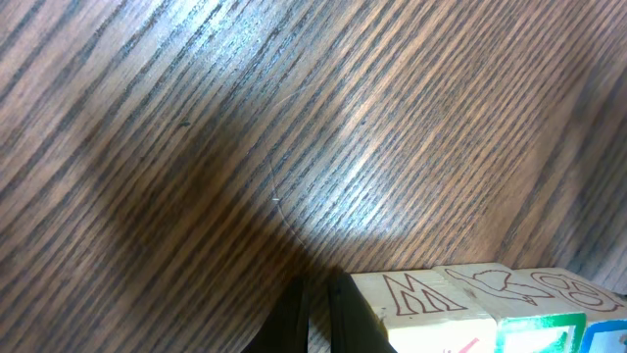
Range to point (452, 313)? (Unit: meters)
It's 0.081 meters away.
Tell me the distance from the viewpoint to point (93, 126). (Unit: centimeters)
That's 7.4 centimeters.
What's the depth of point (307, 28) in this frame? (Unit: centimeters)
Point (307, 28) sits about 8.2 centimeters away.
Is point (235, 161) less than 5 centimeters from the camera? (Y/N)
N
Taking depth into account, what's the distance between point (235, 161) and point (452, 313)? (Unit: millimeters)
About 69 millimeters.
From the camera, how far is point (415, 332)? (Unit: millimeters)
Close to 75 millimeters.
